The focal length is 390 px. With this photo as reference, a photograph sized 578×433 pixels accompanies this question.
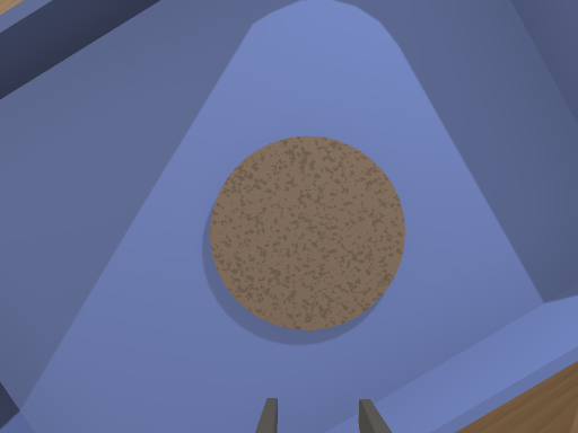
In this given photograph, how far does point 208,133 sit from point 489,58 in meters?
0.13

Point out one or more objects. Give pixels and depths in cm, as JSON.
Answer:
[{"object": "coaster", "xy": [307, 232], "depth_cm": 17.8}, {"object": "tray", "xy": [158, 160], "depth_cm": 17.9}]

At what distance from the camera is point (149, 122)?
17.8 cm

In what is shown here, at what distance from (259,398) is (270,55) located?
16.0 centimetres

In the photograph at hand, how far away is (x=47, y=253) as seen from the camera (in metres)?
0.18

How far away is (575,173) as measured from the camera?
0.600ft

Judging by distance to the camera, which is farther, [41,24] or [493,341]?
[493,341]

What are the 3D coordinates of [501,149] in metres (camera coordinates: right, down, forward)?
(0.098, -0.031, 0.182)

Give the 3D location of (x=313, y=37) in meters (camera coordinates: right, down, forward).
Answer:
(0.011, -0.080, 0.177)

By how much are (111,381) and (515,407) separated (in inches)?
7.71

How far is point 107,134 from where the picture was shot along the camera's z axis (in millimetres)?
178

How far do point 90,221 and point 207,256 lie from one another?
55mm

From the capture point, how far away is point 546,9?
163 mm

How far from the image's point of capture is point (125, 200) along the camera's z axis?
18.0cm

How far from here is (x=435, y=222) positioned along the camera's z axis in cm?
18.3

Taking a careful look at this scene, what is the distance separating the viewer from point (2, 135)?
177mm

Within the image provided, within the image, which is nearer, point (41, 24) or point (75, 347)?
point (41, 24)

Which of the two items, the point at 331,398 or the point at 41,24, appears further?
the point at 331,398
